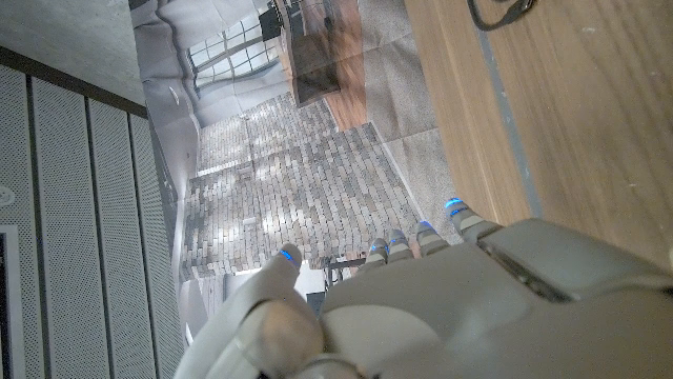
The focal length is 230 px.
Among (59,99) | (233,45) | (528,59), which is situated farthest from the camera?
(59,99)

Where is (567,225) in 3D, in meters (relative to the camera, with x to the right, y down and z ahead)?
(0.182, 0.018, 0.184)

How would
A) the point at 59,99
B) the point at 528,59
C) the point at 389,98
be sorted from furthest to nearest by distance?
the point at 59,99 → the point at 389,98 → the point at 528,59

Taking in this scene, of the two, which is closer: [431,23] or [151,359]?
[431,23]

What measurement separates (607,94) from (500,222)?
0.677ft

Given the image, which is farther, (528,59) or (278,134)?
(278,134)

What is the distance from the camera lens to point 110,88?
134.2 cm

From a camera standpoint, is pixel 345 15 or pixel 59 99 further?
pixel 59 99

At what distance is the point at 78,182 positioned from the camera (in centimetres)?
112.9

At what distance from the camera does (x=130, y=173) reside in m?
1.36

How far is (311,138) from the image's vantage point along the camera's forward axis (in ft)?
1.99

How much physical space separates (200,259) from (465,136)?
29.05 inches

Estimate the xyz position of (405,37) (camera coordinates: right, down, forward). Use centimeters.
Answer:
(16.0, -35.5, 55.0)

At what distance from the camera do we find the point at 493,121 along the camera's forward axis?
26.0 centimetres

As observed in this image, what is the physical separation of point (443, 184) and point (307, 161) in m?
0.33

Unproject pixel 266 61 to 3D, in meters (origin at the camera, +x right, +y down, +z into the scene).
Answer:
(-0.198, -0.357, 0.650)

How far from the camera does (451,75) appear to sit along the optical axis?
0.35 m

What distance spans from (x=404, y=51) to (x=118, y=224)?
1.57m

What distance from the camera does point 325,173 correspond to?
1.958 ft

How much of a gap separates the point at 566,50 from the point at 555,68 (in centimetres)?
1.3

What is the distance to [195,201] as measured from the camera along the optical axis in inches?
27.76

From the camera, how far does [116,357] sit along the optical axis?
113.1 cm

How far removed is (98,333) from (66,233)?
0.45 m
